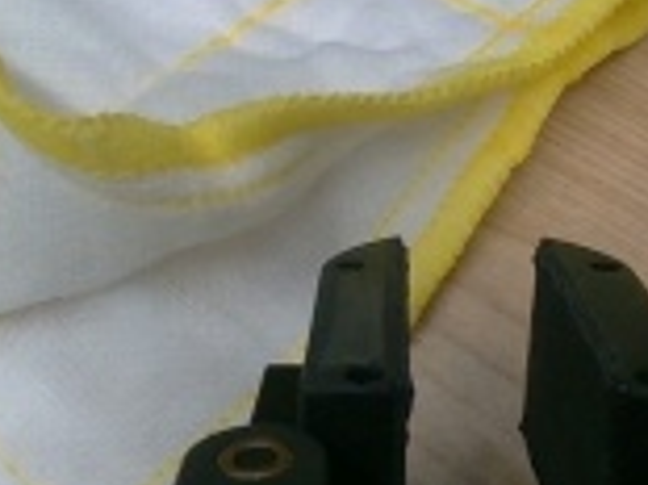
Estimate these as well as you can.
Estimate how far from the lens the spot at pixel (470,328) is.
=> 130 millimeters.
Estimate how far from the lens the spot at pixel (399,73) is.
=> 136 millimeters.
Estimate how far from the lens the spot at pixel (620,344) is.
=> 76 millimeters.
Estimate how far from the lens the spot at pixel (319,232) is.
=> 131 millimeters.
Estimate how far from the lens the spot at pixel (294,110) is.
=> 119 millimeters.
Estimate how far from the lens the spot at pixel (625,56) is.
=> 159 millimeters.
